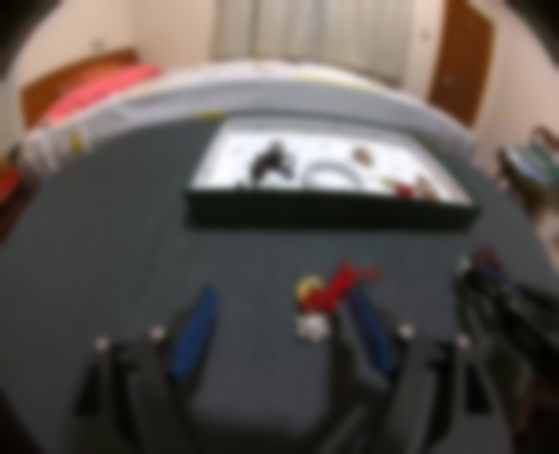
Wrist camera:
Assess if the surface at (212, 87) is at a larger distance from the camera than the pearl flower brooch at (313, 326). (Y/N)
Y.
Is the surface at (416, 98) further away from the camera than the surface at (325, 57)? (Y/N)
Y.
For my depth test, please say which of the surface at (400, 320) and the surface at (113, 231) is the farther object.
the surface at (113, 231)
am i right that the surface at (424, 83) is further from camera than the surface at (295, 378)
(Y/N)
Y.
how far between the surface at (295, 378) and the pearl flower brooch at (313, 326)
approx 3.4 cm
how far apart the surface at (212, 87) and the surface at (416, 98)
205.8 cm or so.
